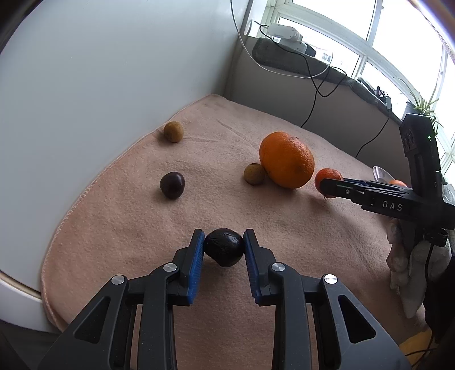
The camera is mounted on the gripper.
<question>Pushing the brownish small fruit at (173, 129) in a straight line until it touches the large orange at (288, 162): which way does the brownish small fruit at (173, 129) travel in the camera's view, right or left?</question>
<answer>Right</answer>
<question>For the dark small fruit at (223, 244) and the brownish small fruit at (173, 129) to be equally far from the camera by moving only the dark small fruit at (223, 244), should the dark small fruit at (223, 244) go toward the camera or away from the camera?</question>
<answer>Away from the camera</answer>
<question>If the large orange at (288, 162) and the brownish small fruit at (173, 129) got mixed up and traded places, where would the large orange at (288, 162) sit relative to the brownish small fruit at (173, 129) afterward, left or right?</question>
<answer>Left</answer>
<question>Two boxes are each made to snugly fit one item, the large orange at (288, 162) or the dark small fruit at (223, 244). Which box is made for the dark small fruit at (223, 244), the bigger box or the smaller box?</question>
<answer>The smaller box</answer>
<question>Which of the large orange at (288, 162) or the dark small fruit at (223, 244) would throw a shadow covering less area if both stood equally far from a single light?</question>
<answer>The dark small fruit</answer>
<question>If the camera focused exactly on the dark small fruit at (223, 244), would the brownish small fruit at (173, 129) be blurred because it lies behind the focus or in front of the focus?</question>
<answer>Behind the focus</answer>
